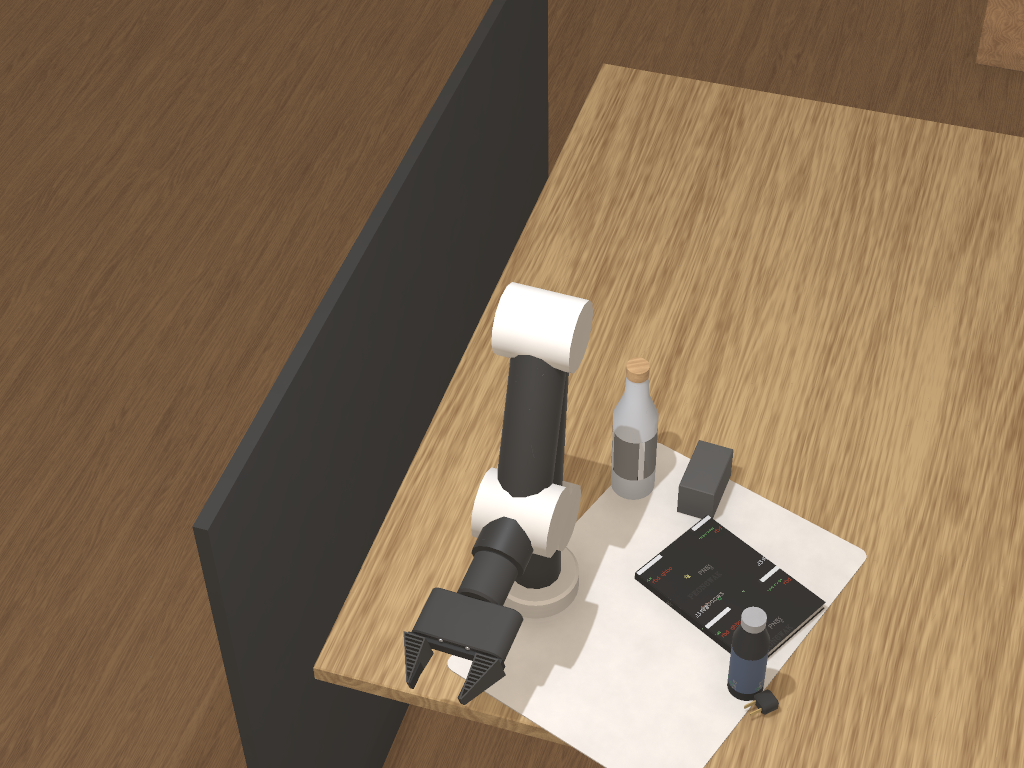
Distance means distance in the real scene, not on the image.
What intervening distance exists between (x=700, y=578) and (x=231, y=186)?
2.21m

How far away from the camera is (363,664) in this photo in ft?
7.56

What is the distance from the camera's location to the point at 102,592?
3.44 metres

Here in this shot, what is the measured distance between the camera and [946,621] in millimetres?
2334

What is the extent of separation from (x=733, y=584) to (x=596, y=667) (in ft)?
0.71

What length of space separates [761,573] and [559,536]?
1.158 feet

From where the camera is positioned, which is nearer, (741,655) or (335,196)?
(741,655)

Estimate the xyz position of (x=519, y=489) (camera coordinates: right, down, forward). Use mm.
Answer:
(9, 122, 2103)

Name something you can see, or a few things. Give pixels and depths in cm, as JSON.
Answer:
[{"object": "block", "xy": [705, 480], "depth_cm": 242.9}]

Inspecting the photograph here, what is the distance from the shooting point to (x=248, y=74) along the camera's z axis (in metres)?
4.56

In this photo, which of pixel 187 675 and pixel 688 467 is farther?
pixel 187 675

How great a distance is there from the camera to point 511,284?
6.845ft

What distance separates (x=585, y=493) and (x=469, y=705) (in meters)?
0.38

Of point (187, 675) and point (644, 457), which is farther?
point (187, 675)

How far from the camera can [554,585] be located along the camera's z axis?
7.675ft

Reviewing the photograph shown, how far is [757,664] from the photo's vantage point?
219.9cm

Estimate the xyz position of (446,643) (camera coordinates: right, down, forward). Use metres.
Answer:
(-0.074, 0.293, 2.051)

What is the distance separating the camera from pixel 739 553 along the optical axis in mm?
2397
